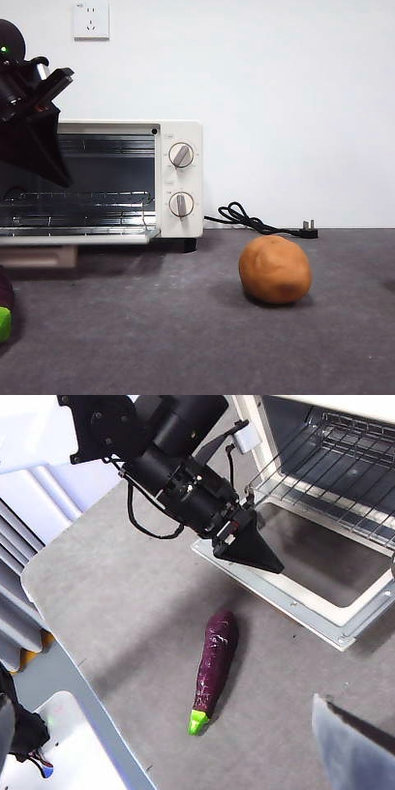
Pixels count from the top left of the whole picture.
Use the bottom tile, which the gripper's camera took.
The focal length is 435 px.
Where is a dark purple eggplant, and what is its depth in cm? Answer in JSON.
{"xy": [215, 663], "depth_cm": 54.8}
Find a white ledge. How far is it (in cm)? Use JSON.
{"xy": [95, 783], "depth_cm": 56.5}
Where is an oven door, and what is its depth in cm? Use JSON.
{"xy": [307, 602], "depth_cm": 52.3}
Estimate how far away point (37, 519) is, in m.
1.551
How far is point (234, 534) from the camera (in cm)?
47.6
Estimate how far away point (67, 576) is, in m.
0.823
